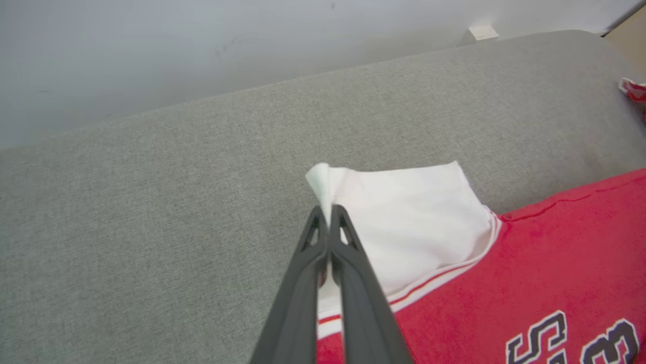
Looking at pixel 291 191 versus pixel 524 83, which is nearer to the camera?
pixel 291 191

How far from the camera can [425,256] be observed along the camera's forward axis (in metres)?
0.156

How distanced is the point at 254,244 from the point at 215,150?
86mm

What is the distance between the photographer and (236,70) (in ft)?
1.457

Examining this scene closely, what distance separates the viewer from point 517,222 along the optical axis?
199 mm

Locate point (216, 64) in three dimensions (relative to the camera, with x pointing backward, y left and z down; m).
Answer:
(-0.417, 0.184, -0.221)

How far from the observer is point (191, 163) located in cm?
19.2

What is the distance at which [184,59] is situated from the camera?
1.266 ft

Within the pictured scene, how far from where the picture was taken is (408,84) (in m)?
0.258

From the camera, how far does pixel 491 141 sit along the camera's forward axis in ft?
0.773

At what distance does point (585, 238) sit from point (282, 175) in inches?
10.40

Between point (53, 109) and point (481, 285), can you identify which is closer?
point (481, 285)

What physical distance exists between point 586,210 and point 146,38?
555 millimetres

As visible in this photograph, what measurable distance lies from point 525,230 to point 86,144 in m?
0.365

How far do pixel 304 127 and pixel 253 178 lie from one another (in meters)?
0.065

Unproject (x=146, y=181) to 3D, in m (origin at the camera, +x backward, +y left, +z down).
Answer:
(-0.183, 0.134, -0.009)

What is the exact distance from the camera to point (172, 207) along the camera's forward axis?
0.578ft

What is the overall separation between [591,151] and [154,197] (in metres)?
0.431

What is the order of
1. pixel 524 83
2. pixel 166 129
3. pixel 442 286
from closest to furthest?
pixel 442 286
pixel 166 129
pixel 524 83

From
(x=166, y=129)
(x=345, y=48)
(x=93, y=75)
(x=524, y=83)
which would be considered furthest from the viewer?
(x=345, y=48)

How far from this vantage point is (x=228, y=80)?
45.7 cm

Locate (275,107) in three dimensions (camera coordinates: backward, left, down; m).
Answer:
(-0.227, 0.044, -0.079)

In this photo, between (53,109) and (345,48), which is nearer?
(53,109)
